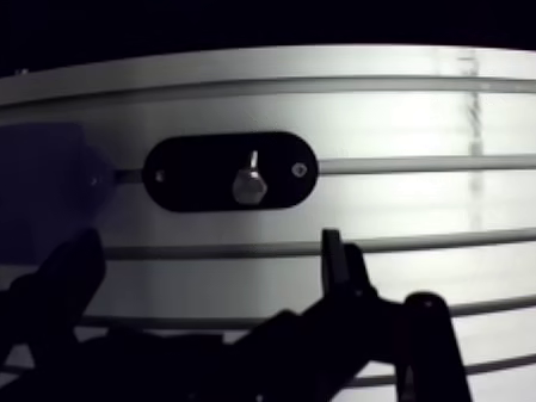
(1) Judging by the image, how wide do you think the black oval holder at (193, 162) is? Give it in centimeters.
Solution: That'd be about 4.5 centimeters.
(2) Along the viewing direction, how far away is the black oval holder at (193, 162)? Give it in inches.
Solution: It's 10.4 inches away.
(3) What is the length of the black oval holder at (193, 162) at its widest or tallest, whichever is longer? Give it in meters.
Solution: Estimated 0.105 meters.
